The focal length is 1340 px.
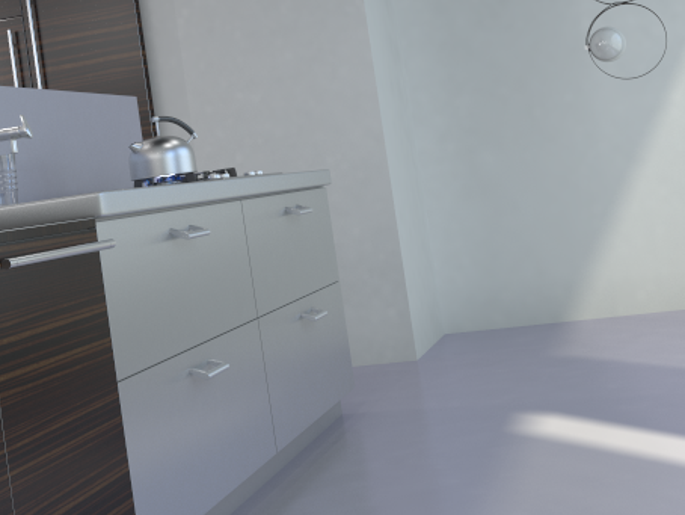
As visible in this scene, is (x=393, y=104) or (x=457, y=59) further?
(x=457, y=59)

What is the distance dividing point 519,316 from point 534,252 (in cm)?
33

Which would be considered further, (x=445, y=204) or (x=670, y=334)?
(x=445, y=204)

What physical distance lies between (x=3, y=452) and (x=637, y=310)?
493cm

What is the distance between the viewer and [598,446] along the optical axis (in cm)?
401

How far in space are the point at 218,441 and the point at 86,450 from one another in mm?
813

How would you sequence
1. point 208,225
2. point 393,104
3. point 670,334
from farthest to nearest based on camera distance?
1. point 393,104
2. point 670,334
3. point 208,225

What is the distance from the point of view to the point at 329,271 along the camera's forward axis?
16.2ft

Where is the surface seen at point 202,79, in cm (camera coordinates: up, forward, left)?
(85, 636, 67)

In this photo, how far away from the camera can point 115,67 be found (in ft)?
20.9

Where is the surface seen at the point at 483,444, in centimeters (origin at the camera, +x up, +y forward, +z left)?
(-57, 423, -42)

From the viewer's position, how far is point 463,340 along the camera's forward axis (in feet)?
22.1

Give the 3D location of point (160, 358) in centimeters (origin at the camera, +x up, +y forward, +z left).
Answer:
(-24, 319, 43)

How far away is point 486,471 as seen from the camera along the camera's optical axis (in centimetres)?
386

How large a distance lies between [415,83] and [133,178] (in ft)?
9.70

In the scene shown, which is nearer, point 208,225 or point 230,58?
point 208,225

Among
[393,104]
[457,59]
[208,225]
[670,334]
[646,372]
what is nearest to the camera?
[208,225]

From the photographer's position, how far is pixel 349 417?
4989 millimetres

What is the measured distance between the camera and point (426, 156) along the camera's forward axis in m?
7.03

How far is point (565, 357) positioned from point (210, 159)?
6.18ft

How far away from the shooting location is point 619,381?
504 cm

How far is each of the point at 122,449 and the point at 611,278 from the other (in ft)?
14.4

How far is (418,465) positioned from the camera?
404 centimetres
